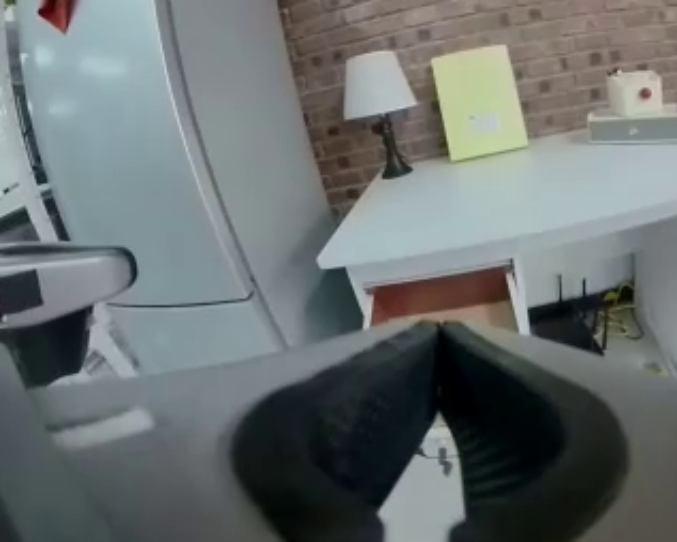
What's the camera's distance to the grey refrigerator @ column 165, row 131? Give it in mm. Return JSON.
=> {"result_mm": 532}
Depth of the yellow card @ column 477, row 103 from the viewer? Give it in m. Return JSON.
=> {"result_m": 0.775}
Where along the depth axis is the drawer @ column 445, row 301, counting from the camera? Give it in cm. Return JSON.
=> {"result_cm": 69.4}
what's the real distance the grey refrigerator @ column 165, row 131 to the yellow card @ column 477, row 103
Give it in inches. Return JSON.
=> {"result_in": 30.7}
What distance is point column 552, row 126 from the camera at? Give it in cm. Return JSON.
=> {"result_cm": 80.6}
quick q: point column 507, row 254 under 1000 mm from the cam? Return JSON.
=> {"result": true}
